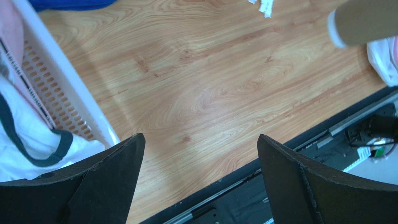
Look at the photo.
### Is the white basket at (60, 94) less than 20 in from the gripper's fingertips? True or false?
true

